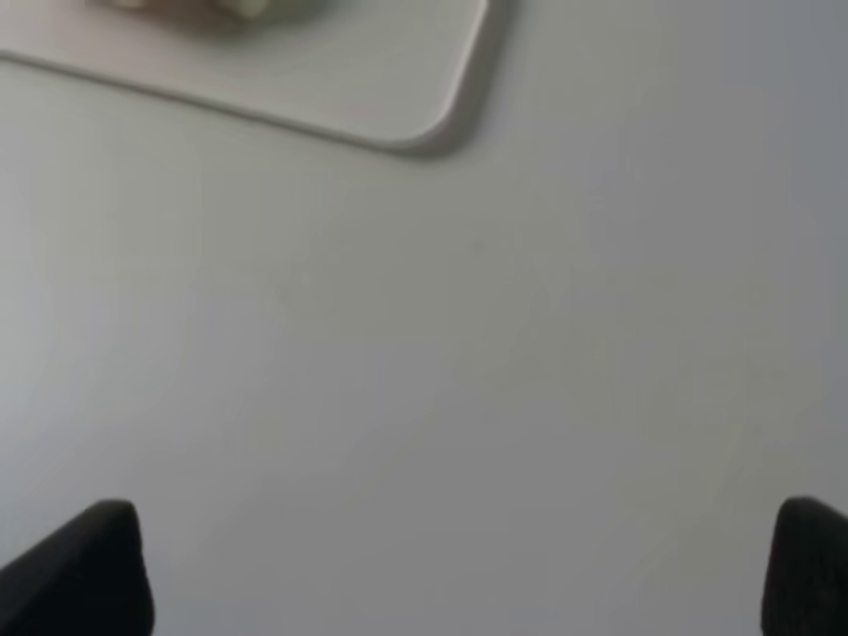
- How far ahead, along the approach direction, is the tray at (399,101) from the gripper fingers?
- Still 0.377 meters.
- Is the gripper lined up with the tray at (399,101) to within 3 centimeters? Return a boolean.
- true
